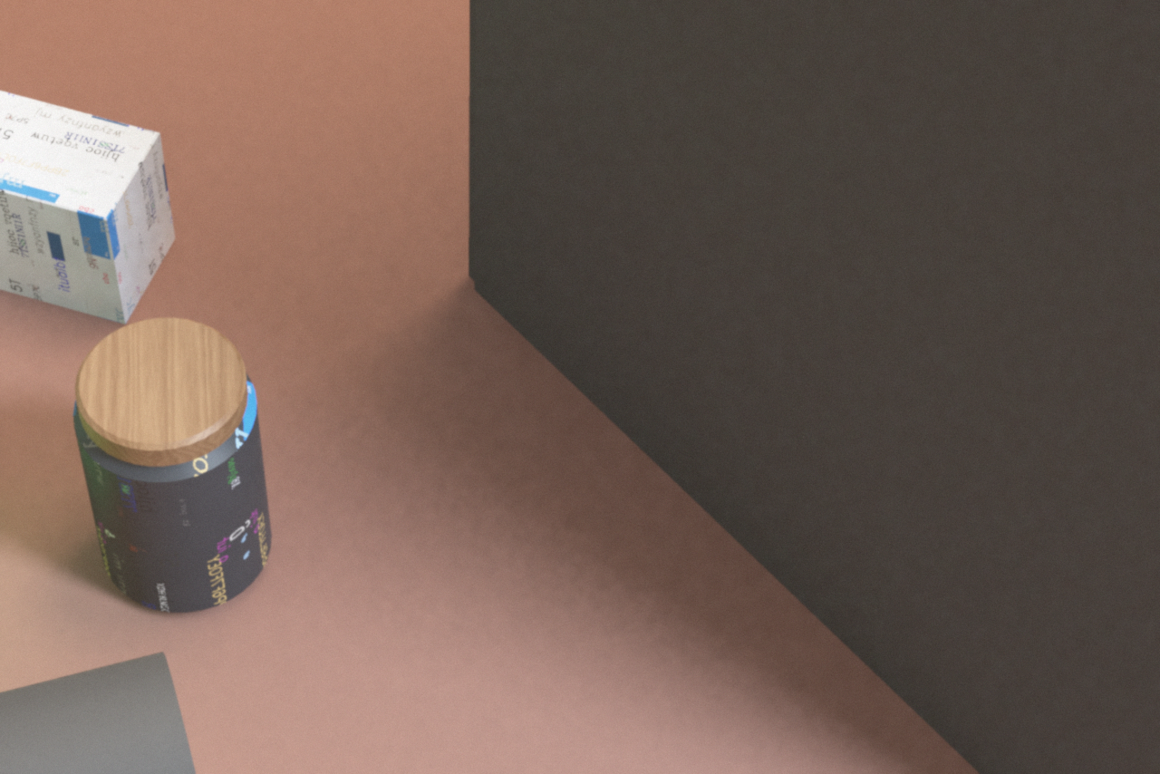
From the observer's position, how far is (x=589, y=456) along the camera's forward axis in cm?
111.4

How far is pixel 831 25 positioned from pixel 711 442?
27.8 centimetres

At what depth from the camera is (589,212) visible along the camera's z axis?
103.8 cm

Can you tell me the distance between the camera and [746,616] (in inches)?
41.76

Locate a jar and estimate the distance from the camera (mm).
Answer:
(173, 464), 962 mm

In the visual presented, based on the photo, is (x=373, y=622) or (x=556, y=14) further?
(x=373, y=622)

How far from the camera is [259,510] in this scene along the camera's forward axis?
1029 millimetres

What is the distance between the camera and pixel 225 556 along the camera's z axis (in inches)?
40.22

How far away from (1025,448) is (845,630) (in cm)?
20.8

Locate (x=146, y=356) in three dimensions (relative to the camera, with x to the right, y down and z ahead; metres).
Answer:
(-0.183, -0.013, 0.980)

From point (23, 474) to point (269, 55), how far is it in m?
0.301

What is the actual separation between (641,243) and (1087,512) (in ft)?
0.827

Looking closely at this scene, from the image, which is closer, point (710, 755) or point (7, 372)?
point (710, 755)

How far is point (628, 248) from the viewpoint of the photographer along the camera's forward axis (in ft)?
3.369

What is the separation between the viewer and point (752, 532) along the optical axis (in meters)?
1.069

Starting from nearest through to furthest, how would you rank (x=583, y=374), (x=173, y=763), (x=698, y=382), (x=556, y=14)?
(x=173, y=763) → (x=556, y=14) → (x=698, y=382) → (x=583, y=374)

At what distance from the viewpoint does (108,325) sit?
115.2cm

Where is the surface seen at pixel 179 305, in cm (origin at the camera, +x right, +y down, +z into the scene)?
(-20.0, -4.1, 116.1)
